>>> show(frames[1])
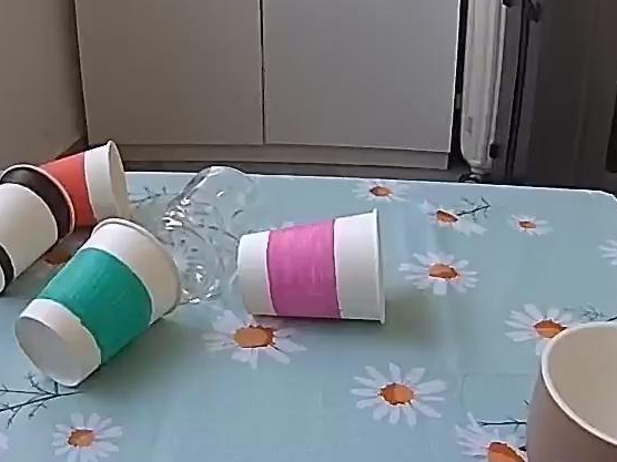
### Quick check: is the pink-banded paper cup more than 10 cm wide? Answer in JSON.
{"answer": false}

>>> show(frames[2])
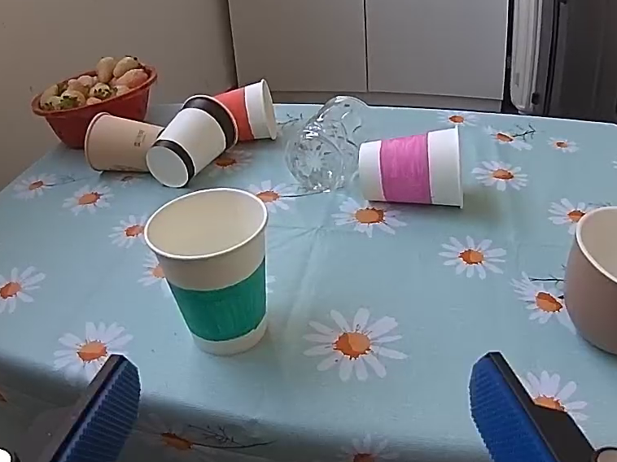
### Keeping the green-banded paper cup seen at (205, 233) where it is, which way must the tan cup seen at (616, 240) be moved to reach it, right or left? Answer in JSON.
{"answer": "left"}

